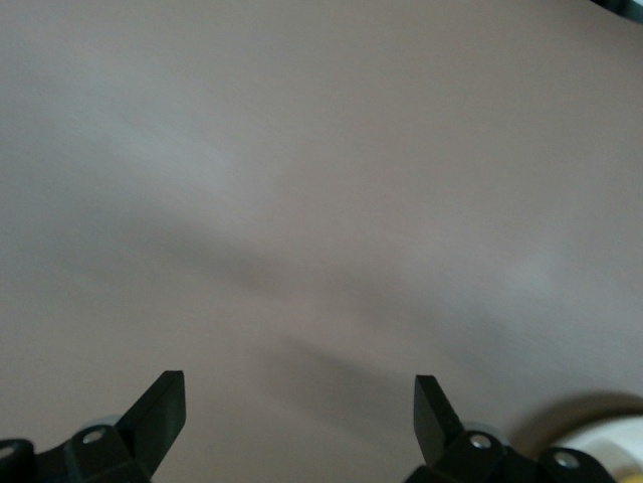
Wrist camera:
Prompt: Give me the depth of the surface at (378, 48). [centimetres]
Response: About 26.4 cm

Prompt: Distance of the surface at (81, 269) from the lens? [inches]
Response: About 10.5 in

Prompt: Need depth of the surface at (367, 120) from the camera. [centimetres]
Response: About 26.7 cm

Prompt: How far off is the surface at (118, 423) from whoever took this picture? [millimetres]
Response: About 116 mm

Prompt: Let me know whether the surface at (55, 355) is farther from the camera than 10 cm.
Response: Yes

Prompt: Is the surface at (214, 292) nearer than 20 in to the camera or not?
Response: Yes

